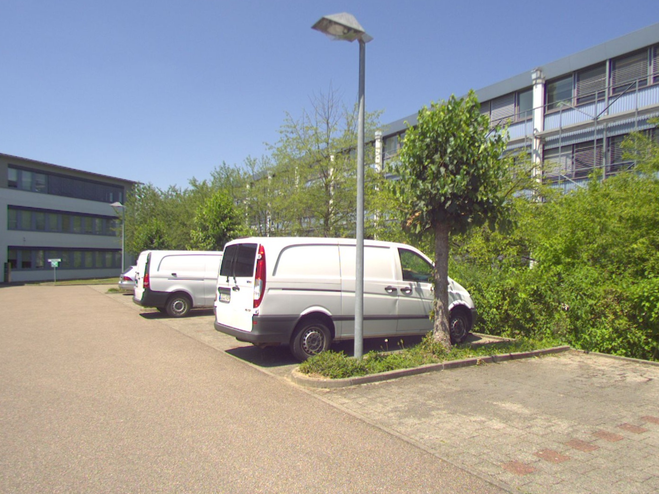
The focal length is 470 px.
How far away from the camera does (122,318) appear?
13.4 metres

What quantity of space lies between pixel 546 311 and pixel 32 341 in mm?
10083

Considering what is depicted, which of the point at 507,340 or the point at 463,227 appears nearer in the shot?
the point at 463,227

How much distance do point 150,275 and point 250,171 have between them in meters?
23.7

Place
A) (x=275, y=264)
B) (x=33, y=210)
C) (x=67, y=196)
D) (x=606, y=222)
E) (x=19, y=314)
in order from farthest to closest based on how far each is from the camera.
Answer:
(x=67, y=196), (x=33, y=210), (x=19, y=314), (x=606, y=222), (x=275, y=264)

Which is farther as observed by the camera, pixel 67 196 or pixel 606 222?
pixel 67 196

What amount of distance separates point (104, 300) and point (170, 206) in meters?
21.9

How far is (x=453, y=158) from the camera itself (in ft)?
21.9

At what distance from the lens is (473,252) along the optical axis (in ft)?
40.0

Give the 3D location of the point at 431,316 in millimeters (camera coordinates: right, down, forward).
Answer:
(1550, 1028, 7073)

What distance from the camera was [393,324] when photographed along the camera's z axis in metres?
7.82

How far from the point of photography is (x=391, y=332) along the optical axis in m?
7.84

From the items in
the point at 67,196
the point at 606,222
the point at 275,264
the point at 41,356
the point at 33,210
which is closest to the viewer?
the point at 275,264

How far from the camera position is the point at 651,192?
7.80 m

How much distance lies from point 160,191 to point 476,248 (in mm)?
37870

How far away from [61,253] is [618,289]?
4512 cm

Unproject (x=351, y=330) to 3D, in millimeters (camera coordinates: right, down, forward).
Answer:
(356, 1280, 7367)

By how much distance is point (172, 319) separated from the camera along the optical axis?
43.5 ft

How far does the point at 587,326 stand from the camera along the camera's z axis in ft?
26.5

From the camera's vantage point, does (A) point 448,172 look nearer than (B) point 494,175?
Yes

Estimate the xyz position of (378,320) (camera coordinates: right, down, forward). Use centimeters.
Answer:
(82, 118, 767)

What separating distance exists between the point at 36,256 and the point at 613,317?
44.1m

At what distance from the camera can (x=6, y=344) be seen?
351 inches
